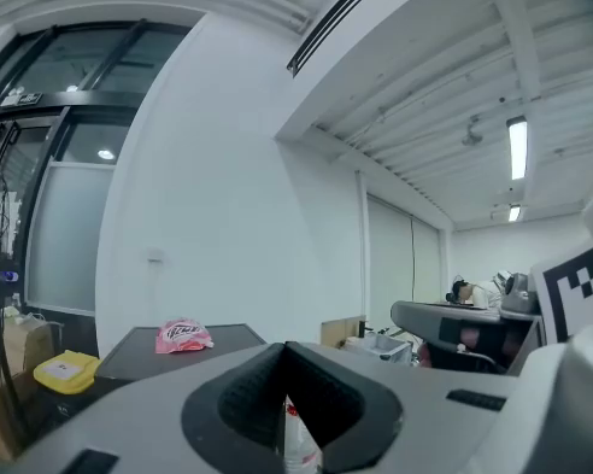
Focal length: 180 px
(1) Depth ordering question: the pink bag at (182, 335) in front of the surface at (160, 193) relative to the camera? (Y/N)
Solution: Y
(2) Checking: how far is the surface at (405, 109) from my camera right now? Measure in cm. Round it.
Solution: 140 centimeters
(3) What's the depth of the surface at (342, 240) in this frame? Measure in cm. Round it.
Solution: 183 centimeters
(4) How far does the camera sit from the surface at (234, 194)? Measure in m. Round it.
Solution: 1.28 meters
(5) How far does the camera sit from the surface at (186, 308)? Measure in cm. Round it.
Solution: 98 centimeters
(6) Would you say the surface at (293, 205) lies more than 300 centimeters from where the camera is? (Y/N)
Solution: N
